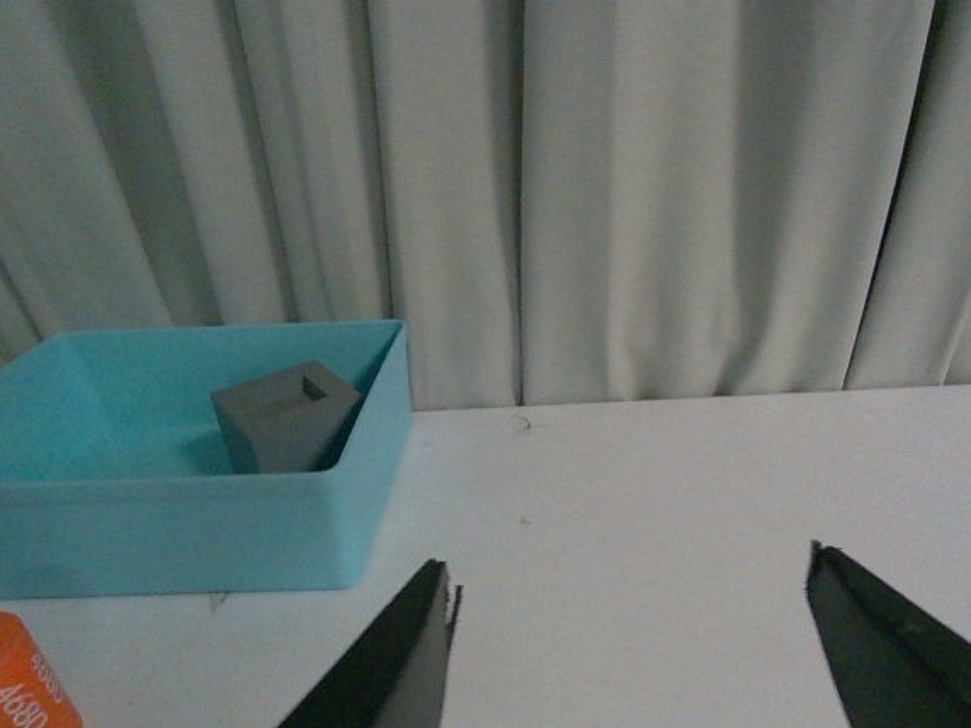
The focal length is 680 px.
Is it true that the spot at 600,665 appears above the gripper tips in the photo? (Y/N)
N

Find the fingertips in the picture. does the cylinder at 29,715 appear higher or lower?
Lower

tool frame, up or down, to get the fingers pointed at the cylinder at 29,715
Down

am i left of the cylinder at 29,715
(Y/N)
N

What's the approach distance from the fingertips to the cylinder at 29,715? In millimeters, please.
Around 138 mm

